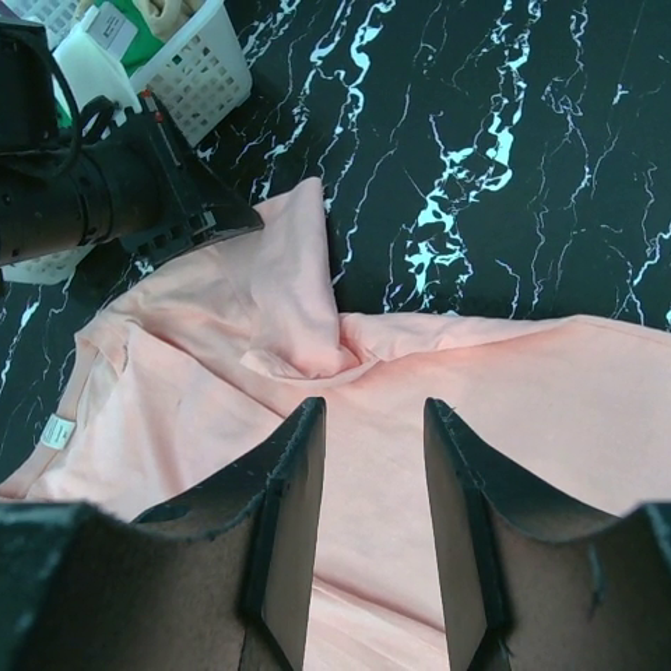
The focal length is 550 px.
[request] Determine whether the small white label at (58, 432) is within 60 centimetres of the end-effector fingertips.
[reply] yes
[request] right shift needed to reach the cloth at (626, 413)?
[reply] yes
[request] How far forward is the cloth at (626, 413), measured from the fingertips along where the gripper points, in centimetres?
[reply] 8.8
